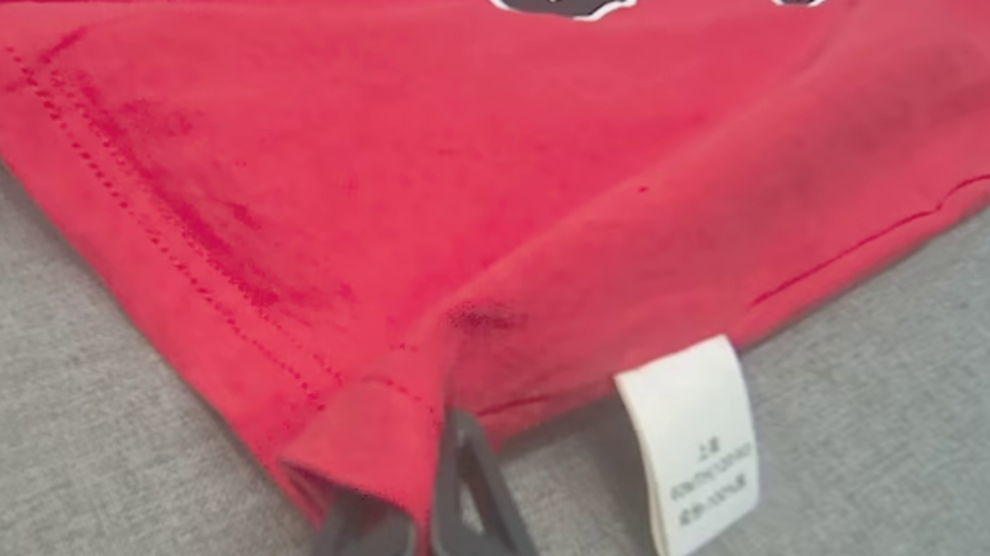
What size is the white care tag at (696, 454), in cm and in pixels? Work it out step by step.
Actual size ≈ 3.0 cm
Edge pixels: (673, 355), (716, 534)
Size in pixels = √((716 − 673)² + (534 − 355)²) = 184 px
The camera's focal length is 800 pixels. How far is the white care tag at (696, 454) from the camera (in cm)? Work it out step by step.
Distance from the camera = focal length × actual size / size in pixels = 800 × 3.0 / 184 = 13.0 cm
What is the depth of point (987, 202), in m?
0.20
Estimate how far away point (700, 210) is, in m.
0.14
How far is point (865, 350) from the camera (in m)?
0.16
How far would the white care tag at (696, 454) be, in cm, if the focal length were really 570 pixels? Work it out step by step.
Distance from the camera = focal length × actual size / size in pixels = 570 × 3.0 / 184 = 9.3 cm
